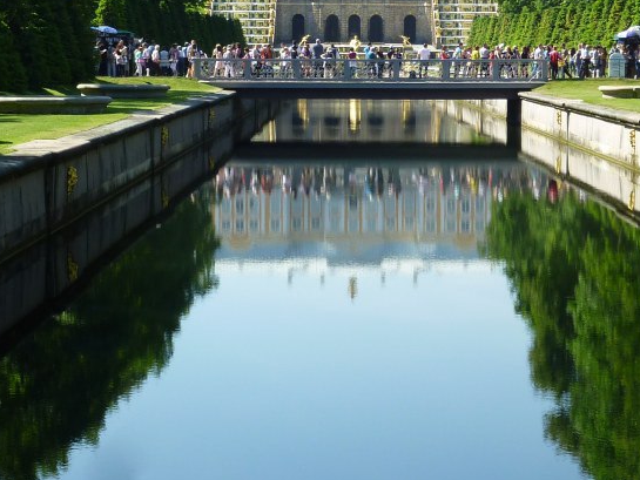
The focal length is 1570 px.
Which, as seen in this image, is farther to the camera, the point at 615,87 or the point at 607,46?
the point at 607,46

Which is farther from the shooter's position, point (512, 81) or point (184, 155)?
point (512, 81)

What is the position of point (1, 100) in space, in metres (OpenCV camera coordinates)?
(-5.95, -2.62, 29.70)

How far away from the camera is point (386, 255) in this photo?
20.3m

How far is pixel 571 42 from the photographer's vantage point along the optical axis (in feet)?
202

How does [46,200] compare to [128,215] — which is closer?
[46,200]

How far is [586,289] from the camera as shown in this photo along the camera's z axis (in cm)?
1680

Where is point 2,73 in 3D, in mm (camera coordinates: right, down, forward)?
(-6606, -3485, 33050)

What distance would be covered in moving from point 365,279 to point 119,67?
35.4 m

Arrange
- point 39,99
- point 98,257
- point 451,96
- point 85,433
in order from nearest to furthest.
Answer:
point 85,433 → point 98,257 → point 39,99 → point 451,96

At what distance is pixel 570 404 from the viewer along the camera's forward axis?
37.5 feet

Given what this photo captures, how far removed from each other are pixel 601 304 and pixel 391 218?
28.6ft

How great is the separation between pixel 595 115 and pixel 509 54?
32885mm

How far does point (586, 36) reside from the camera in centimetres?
5828

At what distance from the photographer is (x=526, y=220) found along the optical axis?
23613 mm

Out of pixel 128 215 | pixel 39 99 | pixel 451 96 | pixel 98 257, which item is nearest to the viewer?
pixel 98 257

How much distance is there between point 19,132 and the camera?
940 inches

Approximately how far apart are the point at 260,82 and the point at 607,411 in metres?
39.1

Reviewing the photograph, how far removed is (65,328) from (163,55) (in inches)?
1691

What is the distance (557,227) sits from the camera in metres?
22.5

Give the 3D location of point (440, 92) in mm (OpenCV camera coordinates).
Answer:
(3591, -4396, 46457)

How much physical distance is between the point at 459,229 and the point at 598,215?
232 centimetres

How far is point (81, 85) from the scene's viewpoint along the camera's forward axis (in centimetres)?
3936
